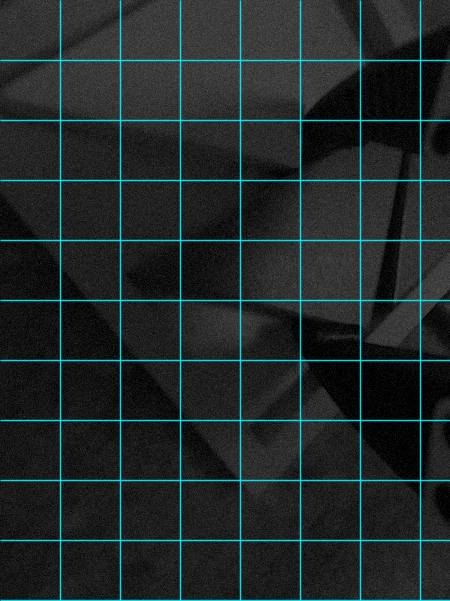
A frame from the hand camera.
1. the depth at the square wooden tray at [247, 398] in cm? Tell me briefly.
The depth of the square wooden tray at [247, 398] is 11.2cm.
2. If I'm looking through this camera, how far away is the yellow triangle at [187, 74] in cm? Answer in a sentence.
The z-distance from the camera to the yellow triangle at [187, 74] is 10.0cm.
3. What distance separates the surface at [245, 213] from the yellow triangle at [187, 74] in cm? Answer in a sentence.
distance from the surface at [245, 213] to the yellow triangle at [187, 74] is roughly 3.5cm
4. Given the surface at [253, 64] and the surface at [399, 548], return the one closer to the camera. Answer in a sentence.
Comparing how far the surface at [253, 64] and the surface at [399, 548] are from the camera, the nearer is the surface at [253, 64].
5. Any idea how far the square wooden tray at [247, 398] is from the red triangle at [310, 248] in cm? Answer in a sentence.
Taking depth into account, the square wooden tray at [247, 398] and the red triangle at [310, 248] are 4.3cm apart.
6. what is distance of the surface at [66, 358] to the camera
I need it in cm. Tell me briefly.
The surface at [66, 358] appears at a camera distance of 9.6cm.
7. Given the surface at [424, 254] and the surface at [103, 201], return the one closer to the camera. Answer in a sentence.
Looking at the surface at [424, 254] and the surface at [103, 201], what sits nearer the lens is the surface at [103, 201].
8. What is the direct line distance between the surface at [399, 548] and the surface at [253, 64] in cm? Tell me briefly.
The surface at [399, 548] and the surface at [253, 64] are 15.4cm apart.
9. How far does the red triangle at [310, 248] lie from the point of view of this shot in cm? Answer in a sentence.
Looking through the camera, the red triangle at [310, 248] is about 11.0cm away.
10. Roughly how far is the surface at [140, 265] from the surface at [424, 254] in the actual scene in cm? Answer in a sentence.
The distance of the surface at [140, 265] from the surface at [424, 254] is about 8.7cm.
